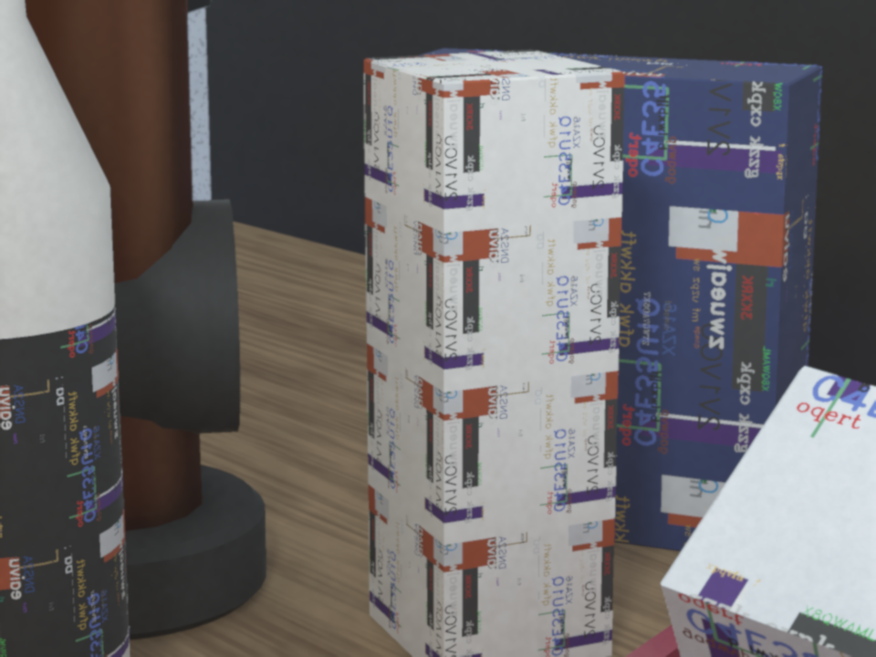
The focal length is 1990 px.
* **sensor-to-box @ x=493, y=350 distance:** 26.3 inches.
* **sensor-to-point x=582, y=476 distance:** 27.3 inches.
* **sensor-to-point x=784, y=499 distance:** 15.5 inches.
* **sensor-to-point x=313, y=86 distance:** 60.8 inches.
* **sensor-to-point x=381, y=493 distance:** 28.6 inches.
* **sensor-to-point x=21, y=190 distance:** 22.1 inches.
